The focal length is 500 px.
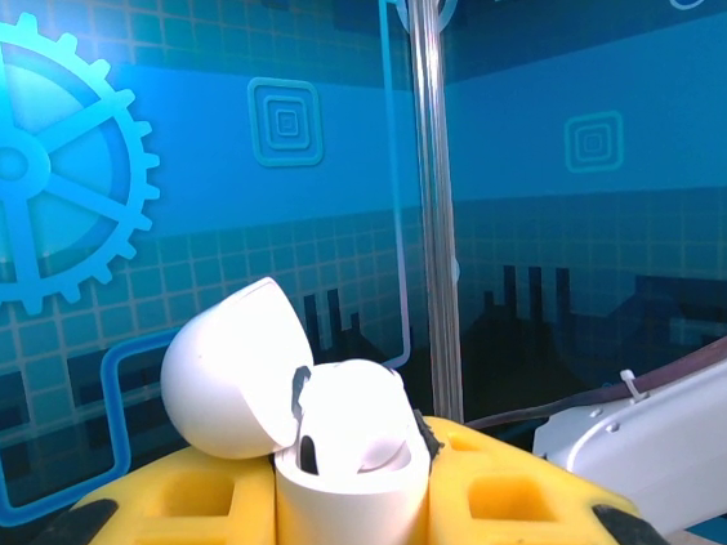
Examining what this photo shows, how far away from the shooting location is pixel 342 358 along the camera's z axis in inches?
29.93

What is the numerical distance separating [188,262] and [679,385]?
0.505 m

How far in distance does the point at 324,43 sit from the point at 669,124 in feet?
1.513

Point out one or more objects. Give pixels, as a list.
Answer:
- white charging case (346, 473)

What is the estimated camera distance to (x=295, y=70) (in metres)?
0.678

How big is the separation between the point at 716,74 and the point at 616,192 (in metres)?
0.165

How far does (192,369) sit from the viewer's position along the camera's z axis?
62 millimetres

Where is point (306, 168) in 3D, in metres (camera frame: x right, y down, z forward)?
(-0.081, -0.146, 0.698)

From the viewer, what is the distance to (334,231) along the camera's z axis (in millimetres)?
739

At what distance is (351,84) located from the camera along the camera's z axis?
74.7 cm

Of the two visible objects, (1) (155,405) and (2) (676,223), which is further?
(2) (676,223)

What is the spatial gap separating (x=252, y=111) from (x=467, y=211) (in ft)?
1.275

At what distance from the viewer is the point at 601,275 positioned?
2.294 ft

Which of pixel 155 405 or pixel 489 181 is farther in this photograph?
pixel 489 181

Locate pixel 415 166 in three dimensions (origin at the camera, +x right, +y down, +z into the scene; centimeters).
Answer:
(8.8, -18.0, 85.4)

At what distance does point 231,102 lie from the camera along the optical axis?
2.021 feet

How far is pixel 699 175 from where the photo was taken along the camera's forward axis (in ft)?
1.957

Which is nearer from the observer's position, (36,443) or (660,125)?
(36,443)
